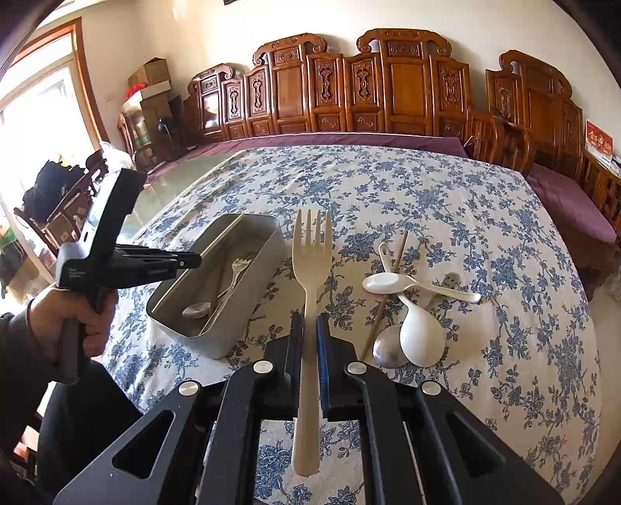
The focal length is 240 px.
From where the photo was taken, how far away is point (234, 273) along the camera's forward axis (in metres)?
0.32

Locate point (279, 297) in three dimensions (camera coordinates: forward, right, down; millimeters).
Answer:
(305, -38, 45)

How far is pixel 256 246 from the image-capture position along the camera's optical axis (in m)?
0.38

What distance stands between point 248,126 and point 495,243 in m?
1.65

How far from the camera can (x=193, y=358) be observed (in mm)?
254

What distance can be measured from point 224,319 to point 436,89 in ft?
4.51

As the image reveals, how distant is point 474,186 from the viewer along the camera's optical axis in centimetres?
43.3

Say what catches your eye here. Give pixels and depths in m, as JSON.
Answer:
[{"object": "blue-flowered tablecloth", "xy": [446, 202], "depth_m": 0.400}, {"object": "cream plastic fork", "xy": [311, 272], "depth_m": 0.150}, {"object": "box", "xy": [248, 280], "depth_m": 0.274}, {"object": "metal spoon", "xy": [388, 350], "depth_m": 0.223}, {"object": "dark chopstick", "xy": [382, 303], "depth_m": 0.267}]

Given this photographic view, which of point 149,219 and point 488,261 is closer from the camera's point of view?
point 488,261

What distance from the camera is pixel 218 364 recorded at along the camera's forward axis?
0.24 m

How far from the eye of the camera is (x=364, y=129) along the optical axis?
46.15 inches

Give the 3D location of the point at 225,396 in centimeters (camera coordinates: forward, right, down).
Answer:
(6.2, -2.6, 4.1)

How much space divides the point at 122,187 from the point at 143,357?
23.8 centimetres

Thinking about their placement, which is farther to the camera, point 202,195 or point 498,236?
point 202,195

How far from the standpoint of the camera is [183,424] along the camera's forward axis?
0.05 meters

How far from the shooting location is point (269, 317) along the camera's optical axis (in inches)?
11.21

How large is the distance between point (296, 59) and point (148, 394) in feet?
5.39

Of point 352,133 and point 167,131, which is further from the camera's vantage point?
point 167,131
